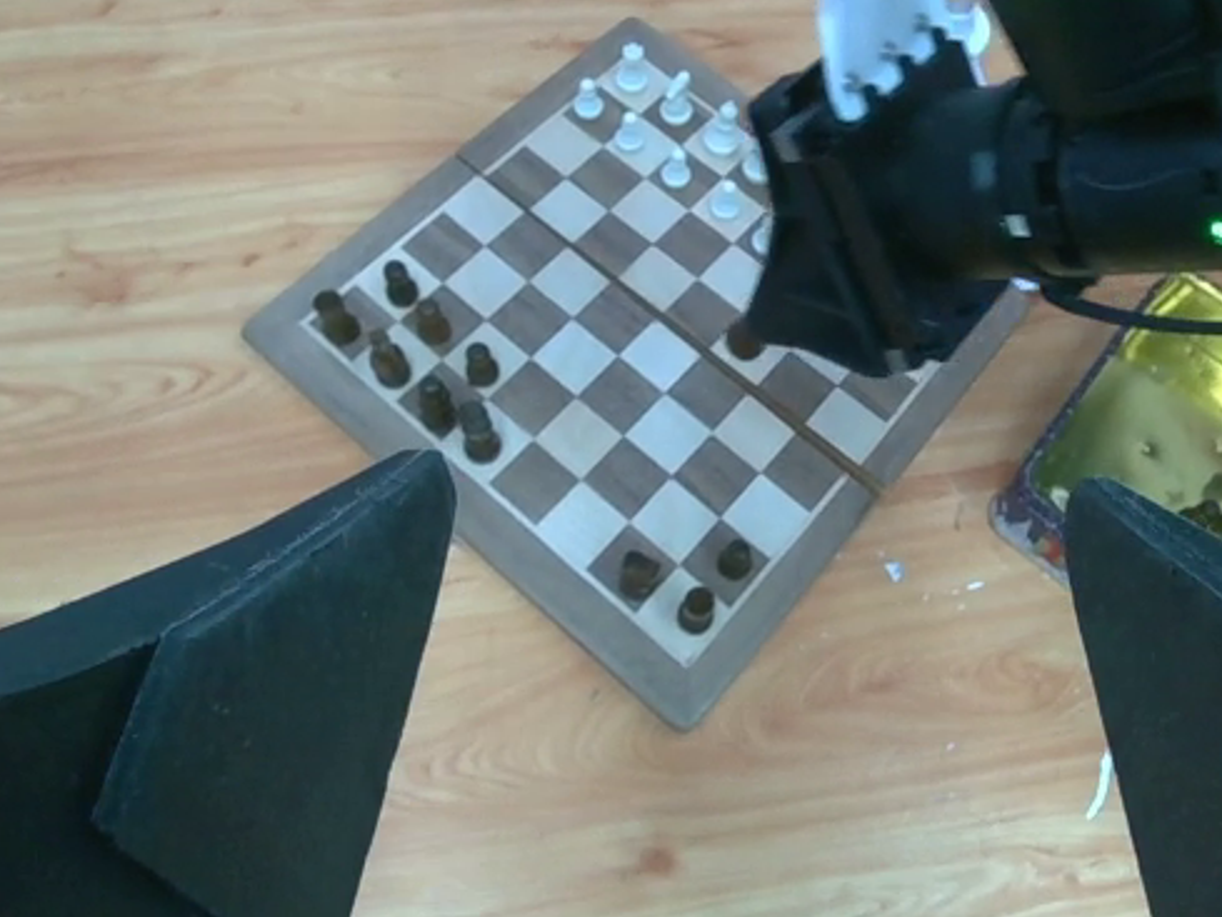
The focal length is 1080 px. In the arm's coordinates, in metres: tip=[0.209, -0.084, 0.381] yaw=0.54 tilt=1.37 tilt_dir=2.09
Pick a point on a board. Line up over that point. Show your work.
Board: pixel (683, 456)
Spot straight below the gripper: (654, 795)
Offset right in the picture ≈ 0.003 m
Offset up in the picture ≈ 0.150 m
Picture right, in the arm's axes = (cos(yaw), sin(yaw)) = (cos(0.54), sin(0.54)) = (0.858, 0.514)
Picture up, in the arm's axes = (-sin(yaw), cos(yaw)) = (-0.514, 0.858)
Move = offset right × picture right + offset up × picture up = 0.003 × (0.858, 0.514) + 0.150 × (-0.514, 0.858) = (-0.075, 0.130) m
Target = tip + move = (0.209, -0.084) + (-0.075, 0.130) = (0.134, 0.046) m
Length of the move = √((-0.075)² + 0.130²) = 0.150 m
Lined up before moving (within 0.02 m)? 0.150 ≥ 0.02, so no
